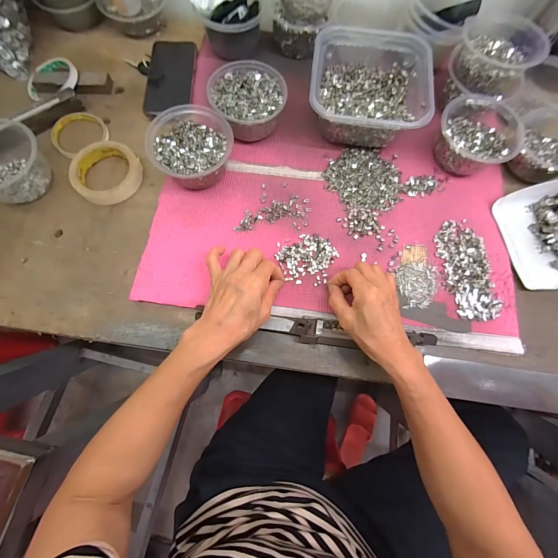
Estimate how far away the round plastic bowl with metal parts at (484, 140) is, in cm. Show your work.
Edges: (434, 142), (524, 142)
Physical size ≈ 13.6 cm
Apparent size = 524 - 434 = 90 px
Focal length ≈ 280 px
Distance from the camera = focal length × physical size / apparent size = 280 × 13.6 / 90 = 42.3 cm
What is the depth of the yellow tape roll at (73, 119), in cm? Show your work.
Edges: (52, 145), (102, 119)
Physical size ≈ 9.1 cm
Apparent size = √((102 - 52)² + (145 - 119)²) = 56 px
Distance from the camera = focal length × physical size / apparent size = 280 × 9.1 / 56 = 45.5 cm
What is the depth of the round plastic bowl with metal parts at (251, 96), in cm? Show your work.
Edges: (246, 60), (246, 142)
Physical size ≈ 12.7 cm
Apparent size = 142 - 60 = 82 px
Distance from the camera = focal length × physical size / apparent size = 280 × 12.7 / 82 = 43.4 cm
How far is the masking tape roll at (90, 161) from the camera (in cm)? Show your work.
Edges: (68, 173), (143, 173)
Physical size ≈ 11.3 cm
Apparent size = 143 - 68 = 75 px
Distance from the camera = focal length × physical size / apparent size = 280 × 11.3 / 75 = 42.2 cm
